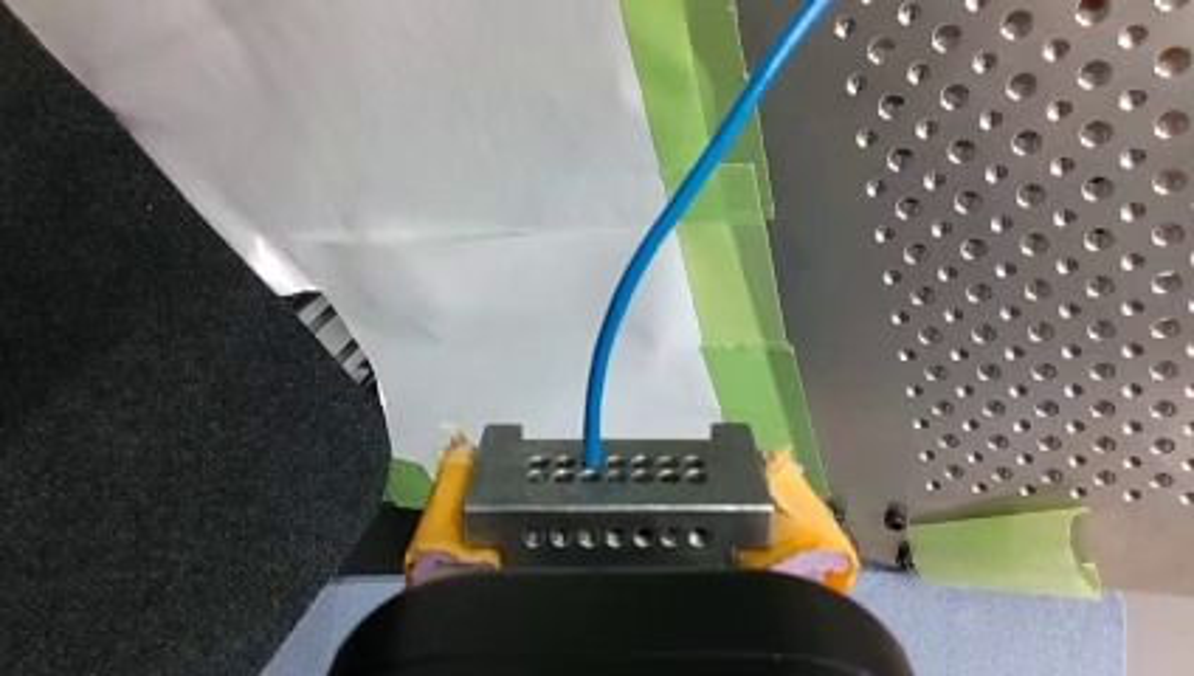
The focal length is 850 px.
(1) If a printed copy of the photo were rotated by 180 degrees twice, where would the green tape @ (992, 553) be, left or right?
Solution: right
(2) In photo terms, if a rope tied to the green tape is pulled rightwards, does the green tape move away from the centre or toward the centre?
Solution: away from the centre
